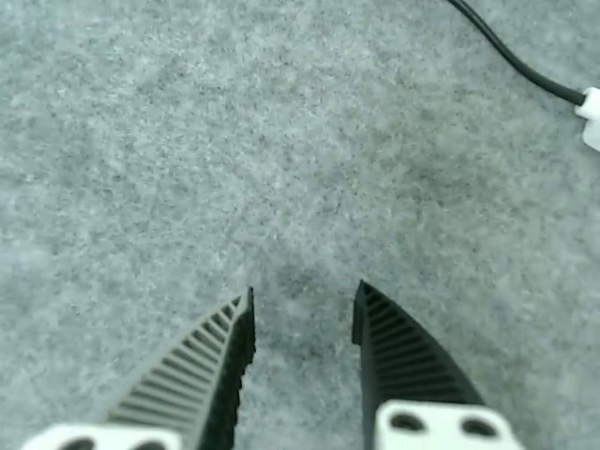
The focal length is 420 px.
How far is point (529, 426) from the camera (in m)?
0.162
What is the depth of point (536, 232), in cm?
17.1
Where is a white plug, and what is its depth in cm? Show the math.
Position in the image: (588, 110)
Opposite edges: (587, 89), (587, 144)
Apparent size = 144 − 89 = 55 px
True size ≈ 2.3 cm
Distance from the camera = focal length × true size ÷ apparent size = 420 × 2.3 ÷ 55 = 17.6 cm
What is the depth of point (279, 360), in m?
0.153
